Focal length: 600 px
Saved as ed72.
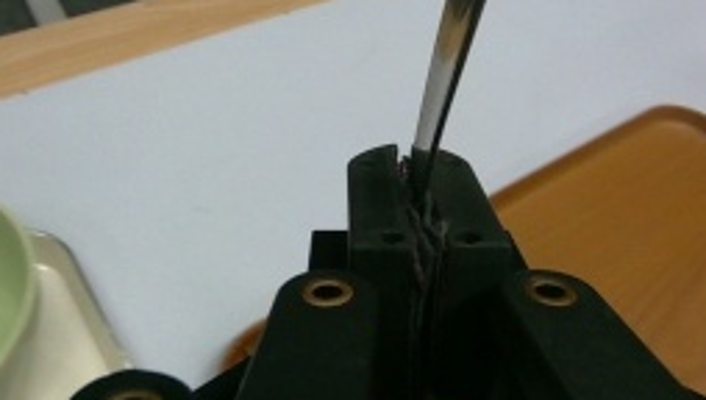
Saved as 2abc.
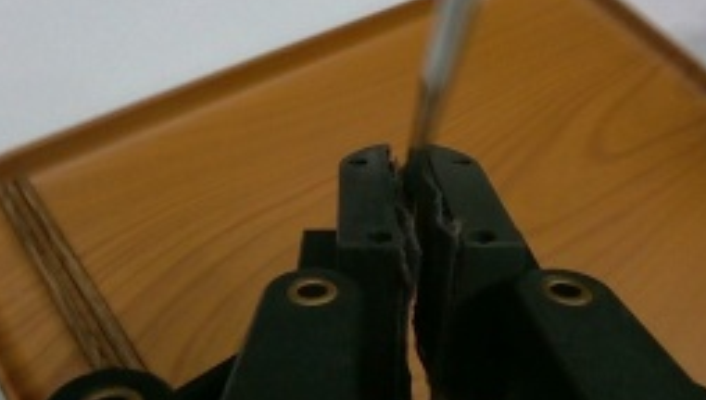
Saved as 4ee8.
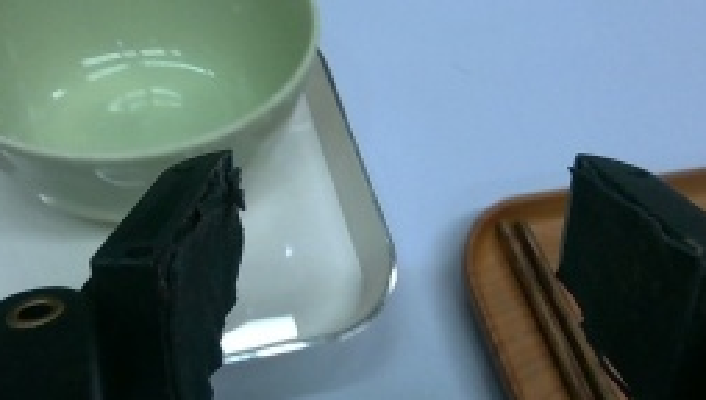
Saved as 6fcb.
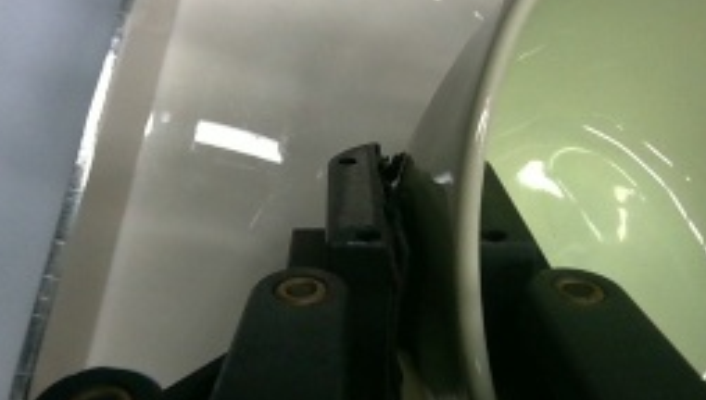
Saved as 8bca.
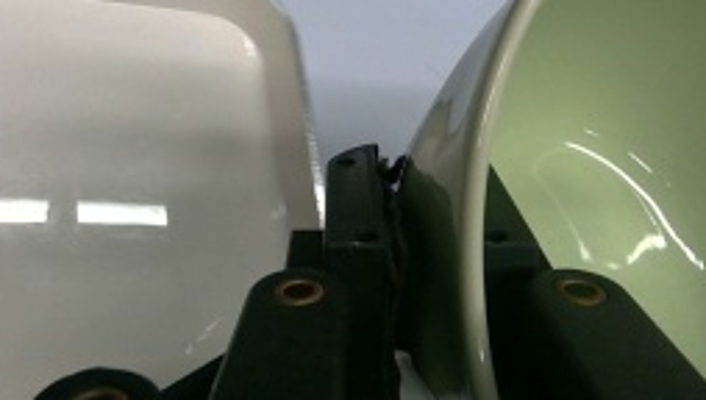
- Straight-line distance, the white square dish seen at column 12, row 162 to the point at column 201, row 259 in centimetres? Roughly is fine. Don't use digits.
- six centimetres
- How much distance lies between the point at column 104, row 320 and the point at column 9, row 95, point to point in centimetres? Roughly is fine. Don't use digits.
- eight centimetres
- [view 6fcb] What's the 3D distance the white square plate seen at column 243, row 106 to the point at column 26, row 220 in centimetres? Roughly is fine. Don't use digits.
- five centimetres
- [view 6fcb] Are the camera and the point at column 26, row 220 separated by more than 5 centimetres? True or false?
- true
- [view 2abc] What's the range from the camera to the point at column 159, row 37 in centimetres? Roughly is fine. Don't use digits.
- twenty-eight centimetres
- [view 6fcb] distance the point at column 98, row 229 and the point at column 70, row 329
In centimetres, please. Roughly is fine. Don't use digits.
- two centimetres
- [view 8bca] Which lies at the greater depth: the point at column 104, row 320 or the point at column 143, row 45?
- the point at column 143, row 45
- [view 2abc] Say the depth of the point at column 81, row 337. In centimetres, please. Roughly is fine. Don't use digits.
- nineteen centimetres
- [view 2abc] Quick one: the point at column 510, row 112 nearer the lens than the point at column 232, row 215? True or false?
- false
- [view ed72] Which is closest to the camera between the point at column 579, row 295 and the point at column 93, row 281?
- the point at column 579, row 295
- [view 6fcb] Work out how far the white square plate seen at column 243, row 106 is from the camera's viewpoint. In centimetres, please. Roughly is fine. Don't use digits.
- twelve centimetres
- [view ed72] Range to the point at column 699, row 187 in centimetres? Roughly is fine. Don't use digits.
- thirty-nine centimetres
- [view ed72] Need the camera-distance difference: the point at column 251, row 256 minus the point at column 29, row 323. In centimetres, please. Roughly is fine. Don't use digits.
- ten centimetres
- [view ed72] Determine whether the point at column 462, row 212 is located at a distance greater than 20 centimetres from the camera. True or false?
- false
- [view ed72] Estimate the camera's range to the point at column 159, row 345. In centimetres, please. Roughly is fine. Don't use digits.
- twenty-eight centimetres
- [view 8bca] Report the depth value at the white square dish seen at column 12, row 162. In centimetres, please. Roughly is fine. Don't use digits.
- seventeen centimetres
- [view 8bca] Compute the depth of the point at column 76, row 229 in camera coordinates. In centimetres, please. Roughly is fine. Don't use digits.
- seventeen centimetres
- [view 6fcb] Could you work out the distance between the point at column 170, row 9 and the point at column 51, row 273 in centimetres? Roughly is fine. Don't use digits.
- six centimetres
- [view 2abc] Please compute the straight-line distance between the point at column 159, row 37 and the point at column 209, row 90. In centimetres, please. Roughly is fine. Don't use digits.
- five centimetres
